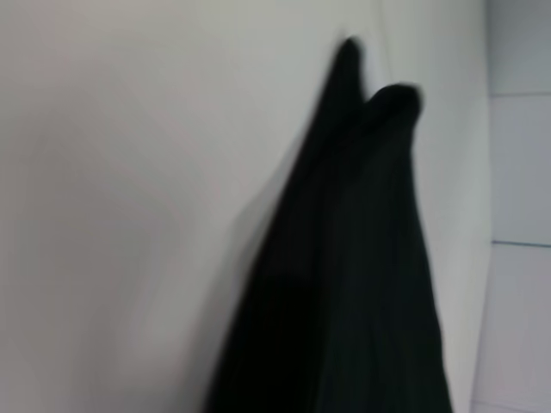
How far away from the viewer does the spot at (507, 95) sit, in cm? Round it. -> The spot at (507, 95) sits about 87 cm away.
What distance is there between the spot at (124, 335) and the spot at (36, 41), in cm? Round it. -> Roughly 7 cm in a straight line.
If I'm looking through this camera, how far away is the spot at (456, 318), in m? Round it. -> Maybe 0.71 m.
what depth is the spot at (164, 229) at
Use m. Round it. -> It's about 0.15 m away.
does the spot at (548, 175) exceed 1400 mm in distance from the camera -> no
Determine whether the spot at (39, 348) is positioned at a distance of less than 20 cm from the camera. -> yes
